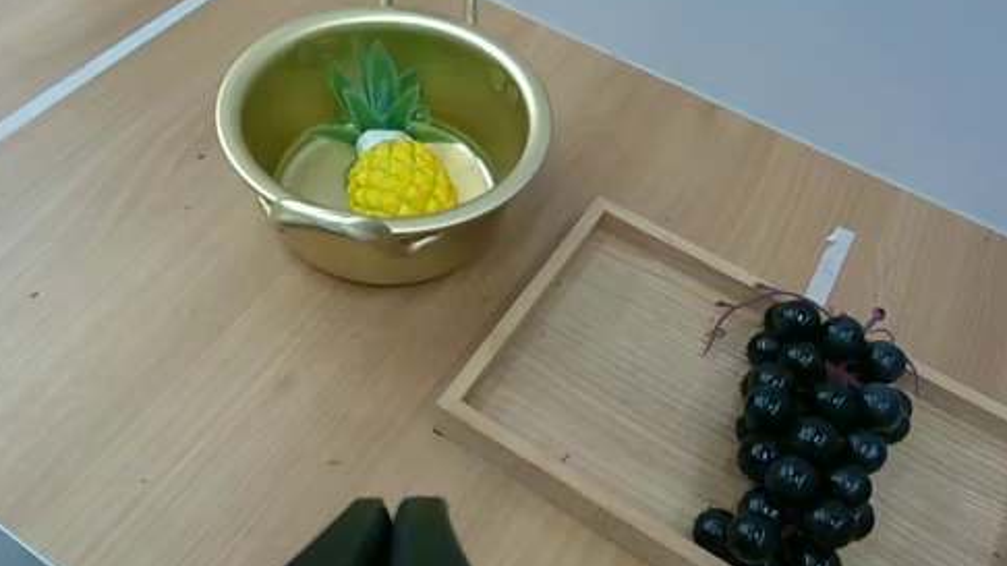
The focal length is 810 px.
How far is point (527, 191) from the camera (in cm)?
47.3
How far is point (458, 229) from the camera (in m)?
0.371
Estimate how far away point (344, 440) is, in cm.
37.2
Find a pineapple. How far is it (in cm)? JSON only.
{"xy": [396, 175], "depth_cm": 39.4}
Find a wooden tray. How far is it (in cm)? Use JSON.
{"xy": [591, 397], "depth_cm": 38.8}
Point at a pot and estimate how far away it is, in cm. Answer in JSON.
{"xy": [479, 90], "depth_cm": 45.3}
